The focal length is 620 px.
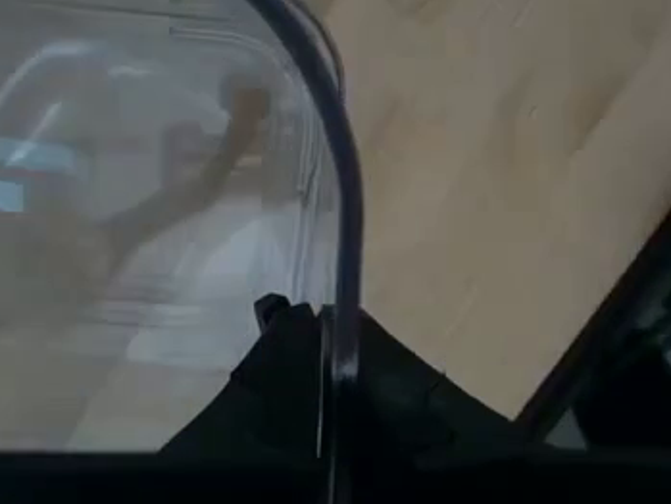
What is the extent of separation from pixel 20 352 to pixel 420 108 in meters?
0.247

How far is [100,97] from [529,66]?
8.43 inches

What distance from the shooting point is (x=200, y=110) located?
30.3cm

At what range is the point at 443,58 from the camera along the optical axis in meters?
0.313

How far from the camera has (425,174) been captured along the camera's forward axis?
0.326 metres

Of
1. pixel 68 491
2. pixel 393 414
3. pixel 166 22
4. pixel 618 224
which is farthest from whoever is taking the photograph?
pixel 618 224

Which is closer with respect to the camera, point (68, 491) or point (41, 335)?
point (68, 491)

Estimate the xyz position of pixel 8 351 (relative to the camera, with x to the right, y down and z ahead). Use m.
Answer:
(-0.176, 0.054, 0.319)

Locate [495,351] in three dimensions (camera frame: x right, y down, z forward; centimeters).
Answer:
(8.6, 5.4, 35.4)

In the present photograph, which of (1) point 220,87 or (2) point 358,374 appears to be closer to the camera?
(2) point 358,374

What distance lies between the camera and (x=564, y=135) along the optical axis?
1.083 feet

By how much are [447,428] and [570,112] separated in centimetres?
29.7

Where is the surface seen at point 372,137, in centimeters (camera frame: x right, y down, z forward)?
(1.8, -5.8, 31.7)

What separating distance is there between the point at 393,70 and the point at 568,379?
0.197 metres

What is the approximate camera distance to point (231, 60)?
0.969 feet

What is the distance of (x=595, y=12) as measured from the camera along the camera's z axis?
0.318 metres

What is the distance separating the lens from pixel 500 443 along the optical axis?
0.205 ft

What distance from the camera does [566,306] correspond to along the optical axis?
0.353 metres

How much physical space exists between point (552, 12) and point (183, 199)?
0.207 metres

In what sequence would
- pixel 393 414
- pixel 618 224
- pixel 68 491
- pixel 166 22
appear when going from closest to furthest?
pixel 68 491
pixel 393 414
pixel 166 22
pixel 618 224

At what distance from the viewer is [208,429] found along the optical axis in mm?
62

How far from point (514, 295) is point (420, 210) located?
71mm

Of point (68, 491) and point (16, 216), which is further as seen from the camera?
point (16, 216)
